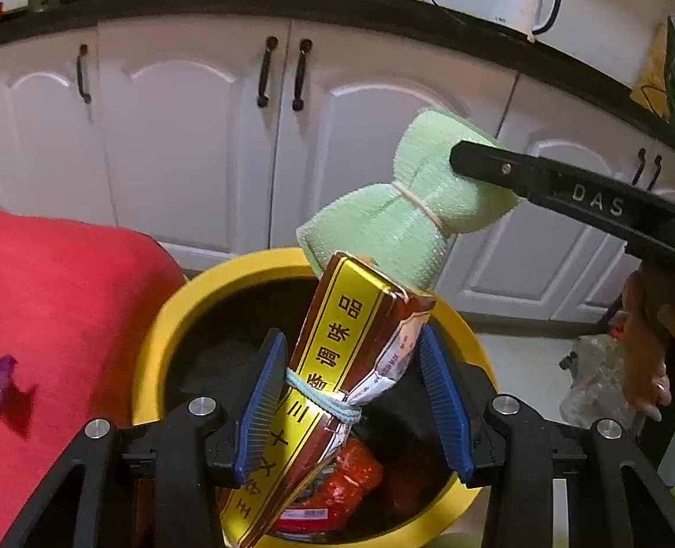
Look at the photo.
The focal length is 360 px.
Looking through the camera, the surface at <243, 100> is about 22.3 in away.
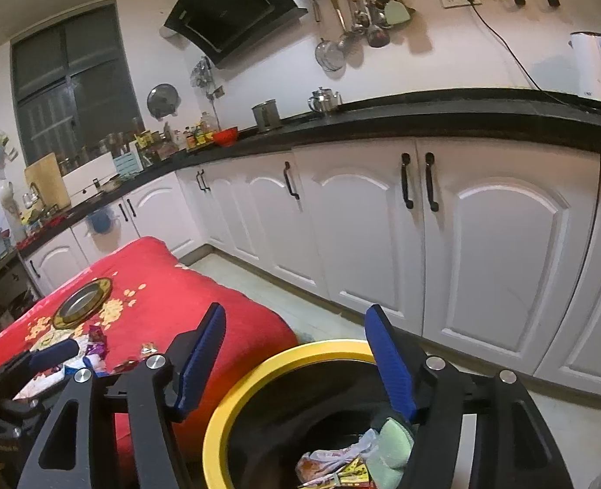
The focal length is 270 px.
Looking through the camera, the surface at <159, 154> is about 75.8 in away.
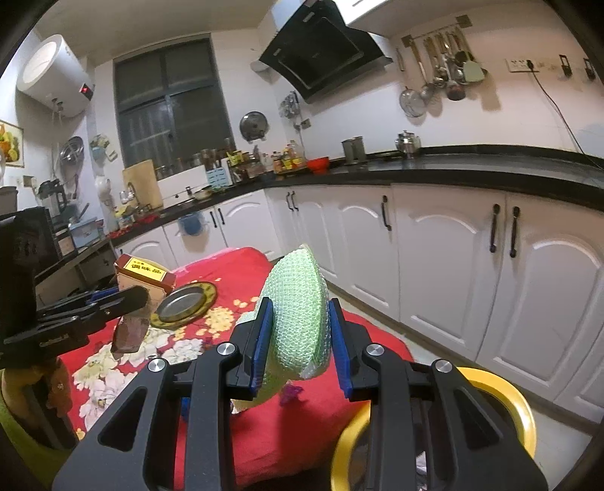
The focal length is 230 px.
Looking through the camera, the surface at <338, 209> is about 40.6 in away.
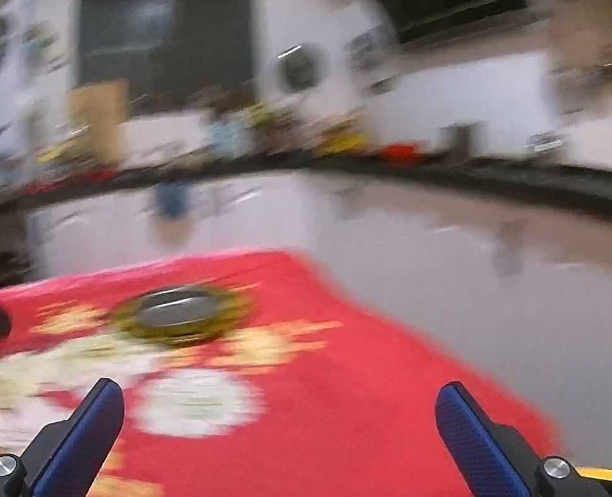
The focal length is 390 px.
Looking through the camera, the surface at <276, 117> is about 87.4 in away.
